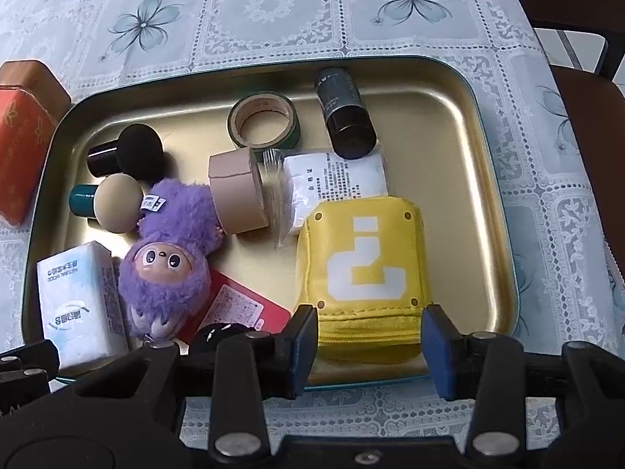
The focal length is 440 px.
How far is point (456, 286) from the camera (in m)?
0.258
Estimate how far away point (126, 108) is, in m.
0.292
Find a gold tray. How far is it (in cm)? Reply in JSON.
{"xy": [421, 105], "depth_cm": 30.6}
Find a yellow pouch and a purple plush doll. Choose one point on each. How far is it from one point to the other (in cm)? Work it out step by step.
Yellow pouch: at (359, 252), depth ≈ 19.4 cm
Purple plush doll: at (164, 282), depth ≈ 21.8 cm
Offset across the image ≈ 10.9 cm
Depth offset = 21.8 − 19.4 = 2.4 cm
Straight-line distance = √(offset across the image² + depth offset²) = √(10.9² + 2.4²) = 11.2 cm
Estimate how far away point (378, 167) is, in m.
0.263
